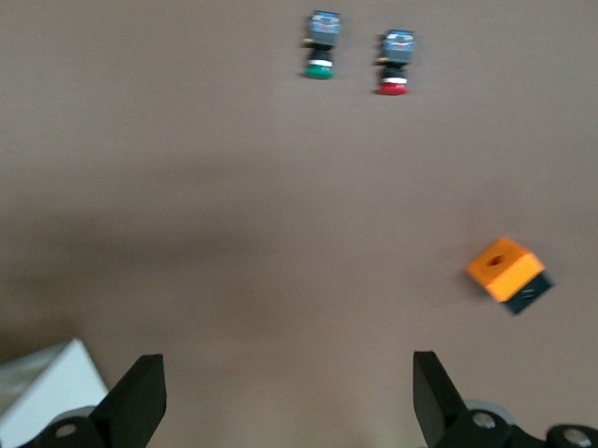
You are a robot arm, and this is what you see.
i wonder if the orange block is wider than 100 millimetres

no

